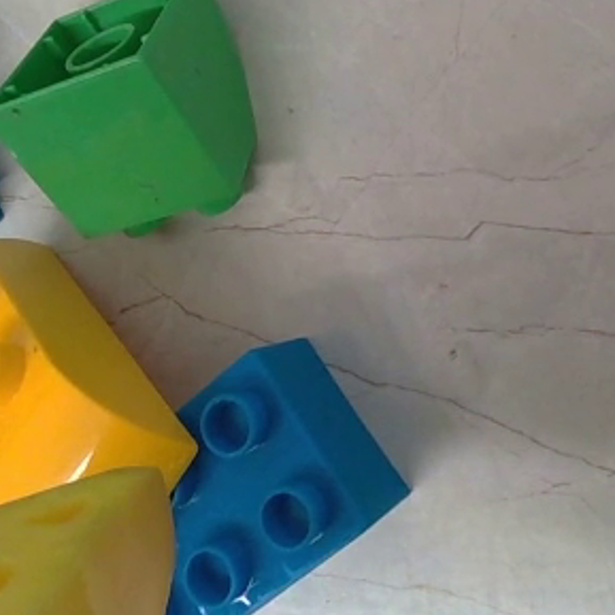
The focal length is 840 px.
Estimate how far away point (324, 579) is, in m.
0.142
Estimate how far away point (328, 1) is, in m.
0.148
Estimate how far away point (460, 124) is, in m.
0.139
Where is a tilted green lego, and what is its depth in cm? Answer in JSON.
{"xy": [130, 109], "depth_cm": 12.8}
